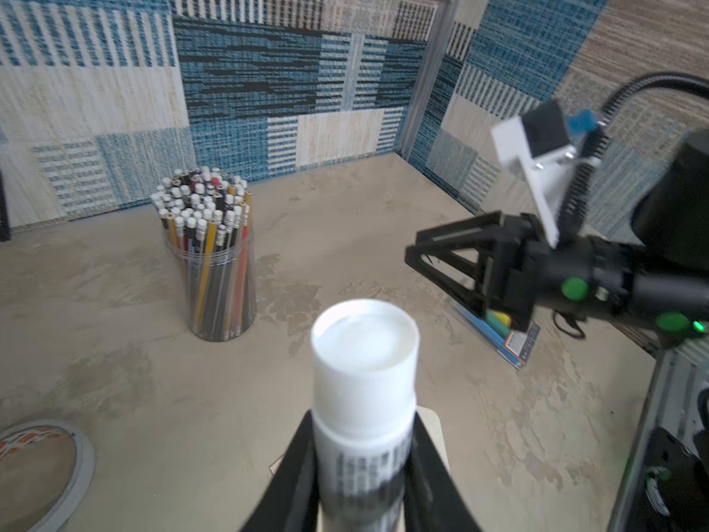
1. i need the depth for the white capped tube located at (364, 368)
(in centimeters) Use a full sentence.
The white capped tube located at (364, 368) is at a depth of 5.8 cm.
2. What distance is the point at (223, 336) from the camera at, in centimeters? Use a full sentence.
The point at (223, 336) lies at roughly 37.7 cm from the camera.
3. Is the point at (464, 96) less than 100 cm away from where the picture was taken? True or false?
true
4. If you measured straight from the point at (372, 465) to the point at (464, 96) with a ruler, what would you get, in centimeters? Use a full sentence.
The real-world distance between the point at (372, 465) and the point at (464, 96) is approximately 80.7 cm.
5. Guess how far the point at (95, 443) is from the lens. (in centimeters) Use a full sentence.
The point at (95, 443) appears at a camera distance of 29.6 cm.
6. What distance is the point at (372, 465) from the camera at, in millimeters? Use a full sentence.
In this image, the depth of the point at (372, 465) is roughly 68 mm.
